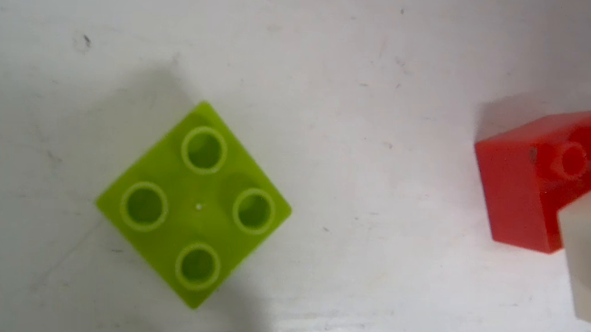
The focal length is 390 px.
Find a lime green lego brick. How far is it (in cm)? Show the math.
Position in the image: (195, 204)
Edges: (143, 255), (251, 156)
Apparent span = √((251 - 143)² + (255 - 156)²) = 147 px
Real span ≈ 3.1 cm
Distance = focal length · real span / apparent span = 390 · 3.1 / 147 = 8.2 cm
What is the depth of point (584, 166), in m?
0.107
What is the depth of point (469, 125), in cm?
12.0
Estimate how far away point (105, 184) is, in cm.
9.8
